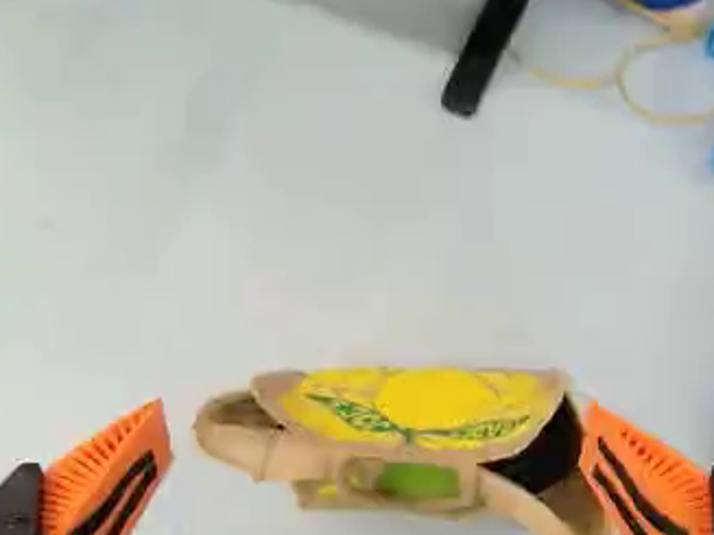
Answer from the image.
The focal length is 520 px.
1. Checking: how far is pixel [621, 239] from the bag @ [420, 405]?
46.1 cm
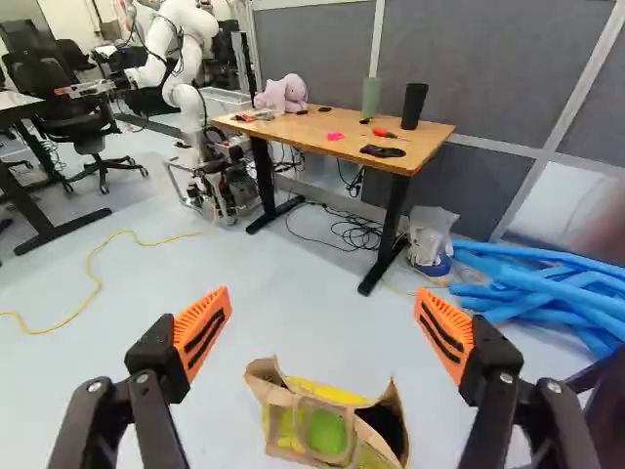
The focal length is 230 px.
2. Checking: how far is the floor @ [245, 254] from the pink plush toy @ [284, 95]?
89.2 cm
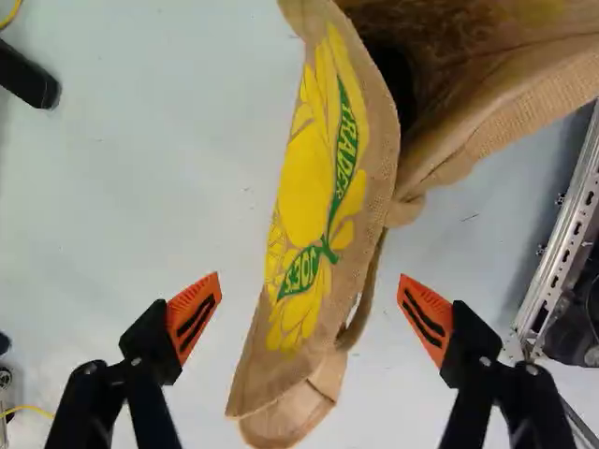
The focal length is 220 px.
3. Checking: how far is pixel [422, 239] from the brown bag @ [319, 206]?
29.2 cm
